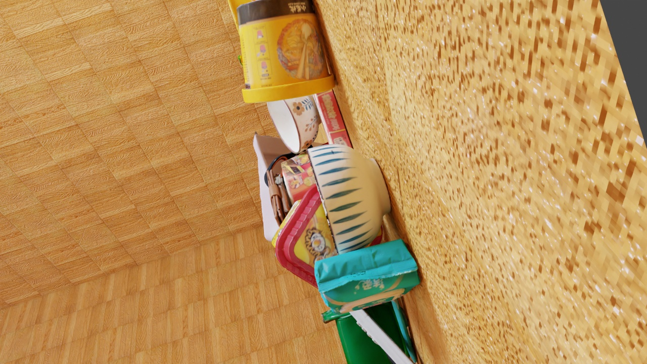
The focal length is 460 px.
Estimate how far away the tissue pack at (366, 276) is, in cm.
47.2
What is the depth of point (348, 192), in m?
0.447
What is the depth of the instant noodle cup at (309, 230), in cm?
60.1
